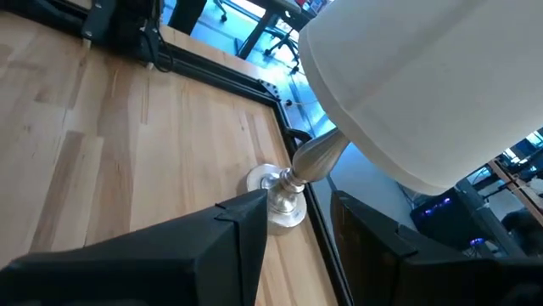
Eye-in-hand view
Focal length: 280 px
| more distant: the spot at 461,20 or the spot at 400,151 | the spot at 400,151 |
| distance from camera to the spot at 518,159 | 2682 mm |
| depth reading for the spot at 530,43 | 181 mm |
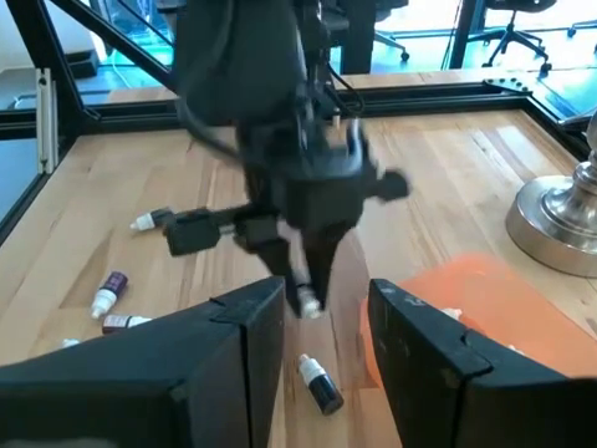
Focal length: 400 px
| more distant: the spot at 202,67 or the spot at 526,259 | the spot at 526,259 |
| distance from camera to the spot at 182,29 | 181 mm |
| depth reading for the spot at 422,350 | 72 mm |
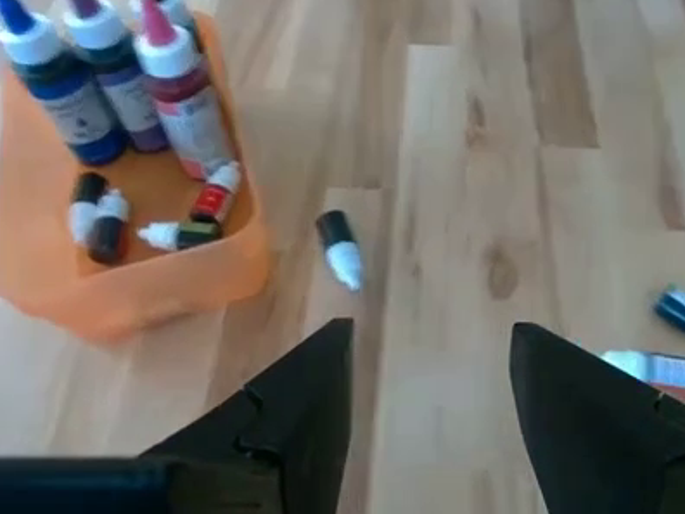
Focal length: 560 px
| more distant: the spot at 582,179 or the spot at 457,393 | the spot at 582,179 |
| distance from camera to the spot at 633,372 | 265 mm |
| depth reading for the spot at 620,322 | 295 mm |
